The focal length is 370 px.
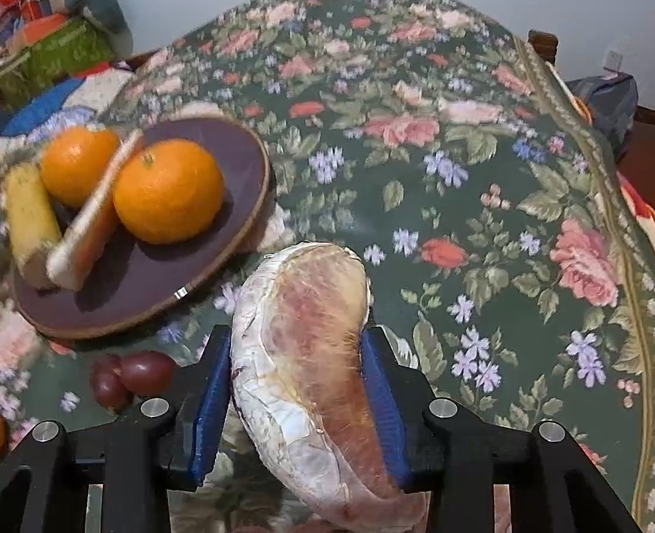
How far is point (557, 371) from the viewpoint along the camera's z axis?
145mm

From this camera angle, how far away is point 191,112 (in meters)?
0.33

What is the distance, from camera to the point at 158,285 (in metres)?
0.18

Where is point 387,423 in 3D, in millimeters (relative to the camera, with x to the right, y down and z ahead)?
(15, 37, 83)

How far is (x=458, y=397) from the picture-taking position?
14.1 centimetres

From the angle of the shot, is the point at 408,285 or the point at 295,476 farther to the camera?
the point at 408,285

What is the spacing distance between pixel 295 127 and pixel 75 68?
1.55m

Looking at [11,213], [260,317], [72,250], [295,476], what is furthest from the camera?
[11,213]

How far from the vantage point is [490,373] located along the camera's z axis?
5.82 inches

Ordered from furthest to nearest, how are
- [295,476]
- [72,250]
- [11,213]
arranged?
1. [11,213]
2. [72,250]
3. [295,476]

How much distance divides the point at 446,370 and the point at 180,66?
0.56 m

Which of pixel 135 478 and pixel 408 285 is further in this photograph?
pixel 408 285

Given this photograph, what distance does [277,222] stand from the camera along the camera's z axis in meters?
0.20

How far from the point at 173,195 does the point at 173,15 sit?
1.58 meters

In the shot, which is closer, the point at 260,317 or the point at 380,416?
the point at 380,416

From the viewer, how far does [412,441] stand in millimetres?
72

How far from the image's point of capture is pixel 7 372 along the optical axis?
5.91 inches

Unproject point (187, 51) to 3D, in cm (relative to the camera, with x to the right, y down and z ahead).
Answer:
(-22.9, -36.1, 52.0)

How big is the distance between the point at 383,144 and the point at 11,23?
190.7 centimetres

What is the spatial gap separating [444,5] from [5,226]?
62.2 centimetres

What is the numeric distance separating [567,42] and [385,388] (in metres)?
1.64

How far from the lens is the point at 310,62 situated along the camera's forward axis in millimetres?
404

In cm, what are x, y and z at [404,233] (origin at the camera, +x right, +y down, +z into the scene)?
(4.0, -1.7, 19.2)
